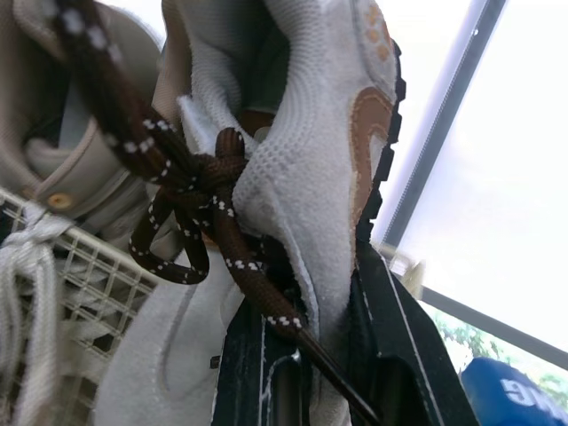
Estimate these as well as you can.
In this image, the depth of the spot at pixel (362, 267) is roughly 0.07 m.
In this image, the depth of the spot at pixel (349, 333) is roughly 0.07 m.
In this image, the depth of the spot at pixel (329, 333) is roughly 0.07 m.
